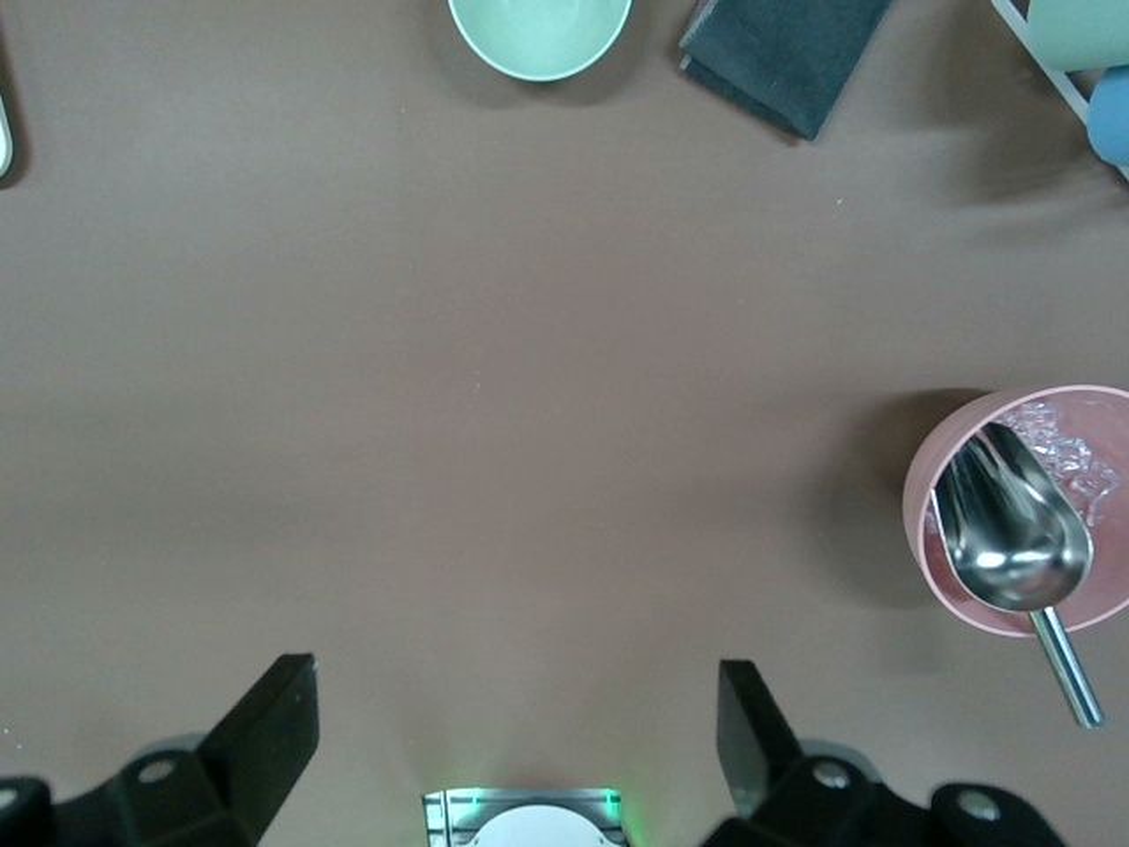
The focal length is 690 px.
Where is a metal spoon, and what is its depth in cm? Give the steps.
Position in the image: (1016, 539)
Edges: (1000, 610), (1089, 535)
Size in pixels = sqrt((1089 - 1000)**2 + (610 - 535)**2) = 116 px
Actual size ~ 8.6 cm
Distance = focal length * actual size / size in pixels = 690 * 8.6 / 116 = 51.2 cm
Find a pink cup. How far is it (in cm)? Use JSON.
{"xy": [1091, 410], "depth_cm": 50.7}
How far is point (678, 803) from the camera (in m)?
0.668
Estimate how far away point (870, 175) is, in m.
0.503
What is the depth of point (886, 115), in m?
0.492
